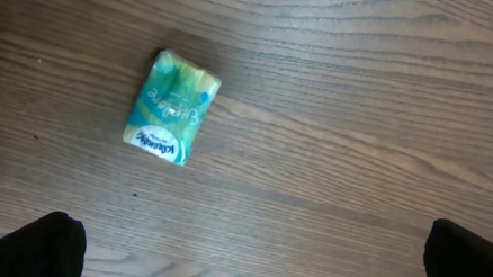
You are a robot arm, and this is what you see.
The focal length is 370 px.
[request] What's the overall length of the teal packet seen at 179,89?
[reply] Roughly 7.3 cm at its longest.
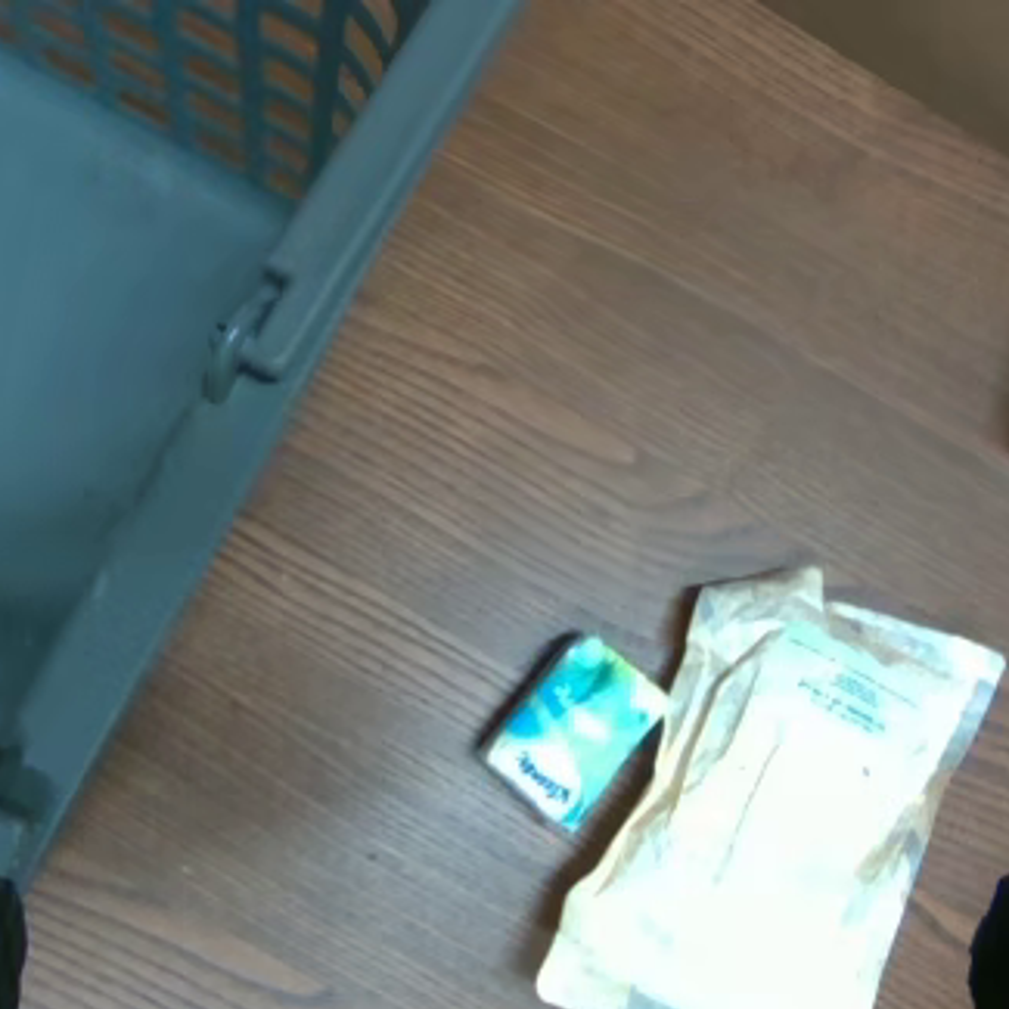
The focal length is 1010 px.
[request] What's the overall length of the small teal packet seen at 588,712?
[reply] Roughly 7.3 cm at its longest.
